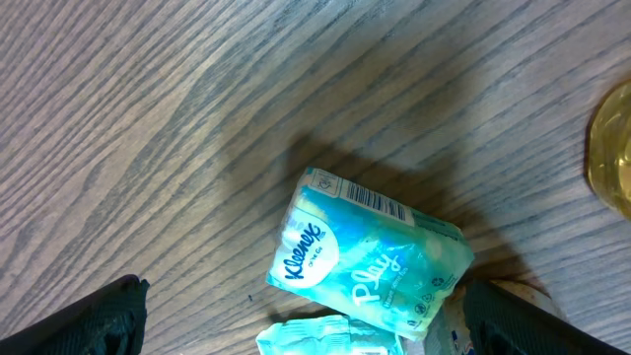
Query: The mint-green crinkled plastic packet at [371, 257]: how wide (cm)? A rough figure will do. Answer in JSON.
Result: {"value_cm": 7}
